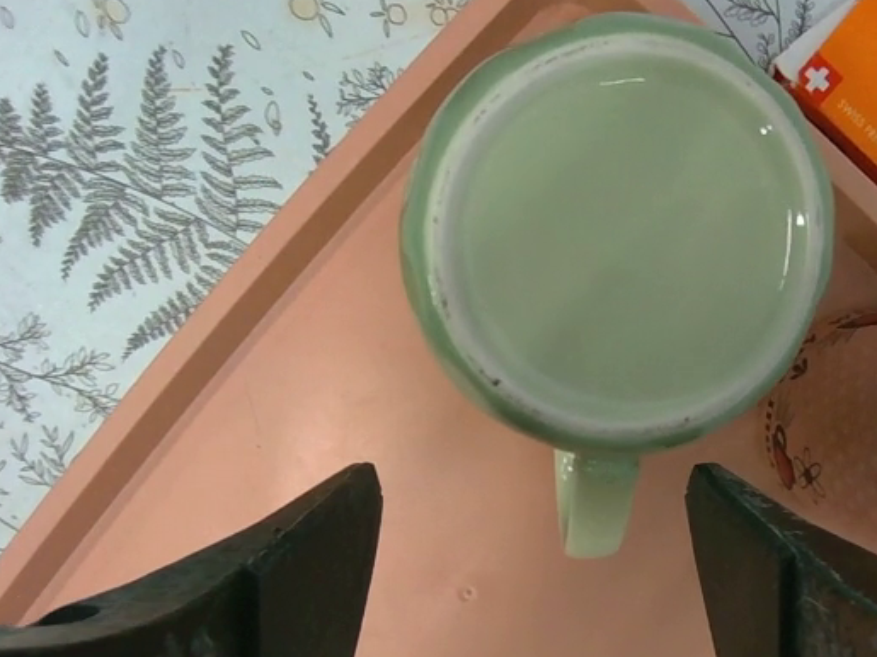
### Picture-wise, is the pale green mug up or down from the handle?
up

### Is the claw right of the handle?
nope

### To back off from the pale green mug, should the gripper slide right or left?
left

